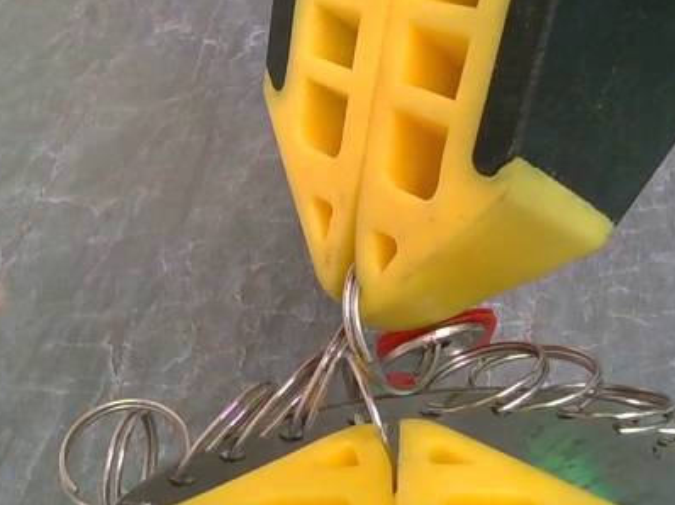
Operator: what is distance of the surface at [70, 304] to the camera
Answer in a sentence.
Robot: The depth at the surface at [70, 304] is 316 millimeters.
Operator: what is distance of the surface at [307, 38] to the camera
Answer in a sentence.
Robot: The depth at the surface at [307, 38] is 99 millimeters.
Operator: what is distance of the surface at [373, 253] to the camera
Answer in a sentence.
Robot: The depth at the surface at [373, 253] is 95 millimeters.
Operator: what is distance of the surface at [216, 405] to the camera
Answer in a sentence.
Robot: The depth at the surface at [216, 405] is 267 millimeters.
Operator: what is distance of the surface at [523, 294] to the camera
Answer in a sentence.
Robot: The depth at the surface at [523, 294] is 263 millimeters.
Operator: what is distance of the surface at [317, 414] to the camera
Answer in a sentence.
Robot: The depth at the surface at [317, 414] is 108 millimeters.
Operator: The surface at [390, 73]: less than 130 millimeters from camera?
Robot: yep
